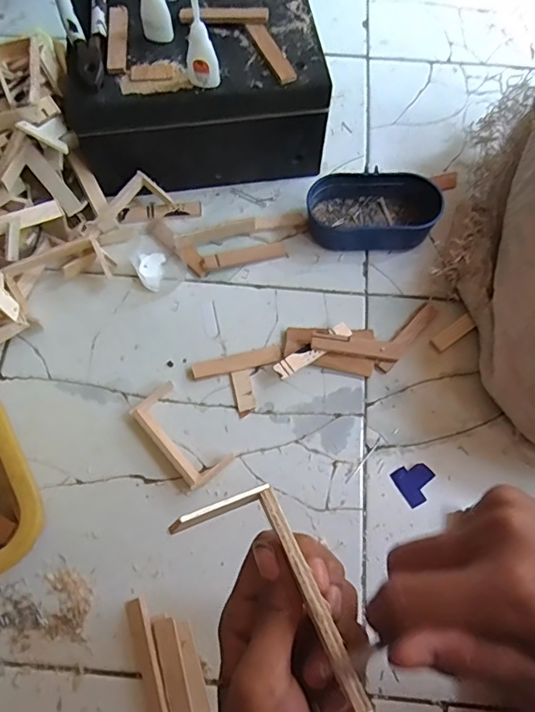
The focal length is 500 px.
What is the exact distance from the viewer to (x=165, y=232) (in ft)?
1.98

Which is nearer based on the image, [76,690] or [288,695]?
[288,695]

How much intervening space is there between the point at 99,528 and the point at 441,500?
0.34 metres

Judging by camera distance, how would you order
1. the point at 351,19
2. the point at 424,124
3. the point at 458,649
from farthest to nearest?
the point at 351,19
the point at 424,124
the point at 458,649

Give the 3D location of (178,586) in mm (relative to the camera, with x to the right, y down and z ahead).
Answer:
(-82, 213, 460)

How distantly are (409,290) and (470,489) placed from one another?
0.23m

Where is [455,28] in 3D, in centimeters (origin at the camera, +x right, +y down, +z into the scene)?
(28.9, -50.3, 76.6)

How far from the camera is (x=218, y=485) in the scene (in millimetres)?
501

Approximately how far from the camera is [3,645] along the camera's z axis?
44.2cm

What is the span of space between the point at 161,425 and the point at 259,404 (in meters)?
0.10

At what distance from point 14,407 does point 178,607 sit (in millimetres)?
263

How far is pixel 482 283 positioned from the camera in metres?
0.56

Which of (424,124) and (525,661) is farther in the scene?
(424,124)

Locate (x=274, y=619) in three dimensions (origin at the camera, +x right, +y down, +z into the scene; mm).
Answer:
(3, 121, 228)

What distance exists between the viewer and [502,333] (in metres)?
0.49

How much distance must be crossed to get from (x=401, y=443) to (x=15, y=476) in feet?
1.18

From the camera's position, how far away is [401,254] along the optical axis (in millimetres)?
596

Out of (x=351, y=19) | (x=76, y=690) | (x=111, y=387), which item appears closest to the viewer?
(x=76, y=690)

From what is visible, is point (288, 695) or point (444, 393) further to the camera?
point (444, 393)

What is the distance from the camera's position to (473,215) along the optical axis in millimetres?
572

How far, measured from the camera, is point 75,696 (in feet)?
1.41

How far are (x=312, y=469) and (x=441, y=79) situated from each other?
1.937 feet

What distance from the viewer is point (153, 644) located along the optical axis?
43.5 centimetres
